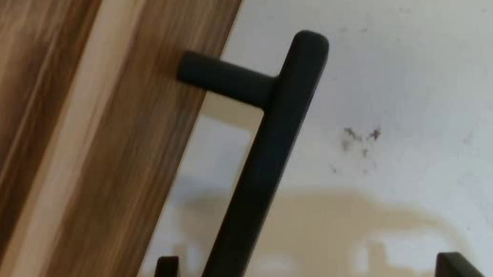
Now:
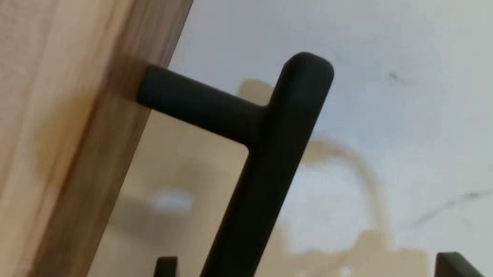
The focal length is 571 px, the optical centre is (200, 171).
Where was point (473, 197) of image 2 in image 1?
out of view
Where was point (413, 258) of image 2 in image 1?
out of view
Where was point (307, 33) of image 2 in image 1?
out of view
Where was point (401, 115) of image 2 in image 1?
out of view
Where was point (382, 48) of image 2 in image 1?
out of view
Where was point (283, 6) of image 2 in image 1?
out of view
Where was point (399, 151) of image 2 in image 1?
out of view
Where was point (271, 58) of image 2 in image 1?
out of view
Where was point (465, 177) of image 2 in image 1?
out of view
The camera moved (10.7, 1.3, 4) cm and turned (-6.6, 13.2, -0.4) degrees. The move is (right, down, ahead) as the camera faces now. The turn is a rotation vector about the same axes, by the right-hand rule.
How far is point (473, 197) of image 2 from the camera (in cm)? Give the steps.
Same point in image 1: out of view, so can't triangulate
Estimated depth ~ 24.2 cm
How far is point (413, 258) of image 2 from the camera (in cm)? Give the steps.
Same point in image 1: out of view, so can't triangulate
Estimated depth ~ 24.5 cm
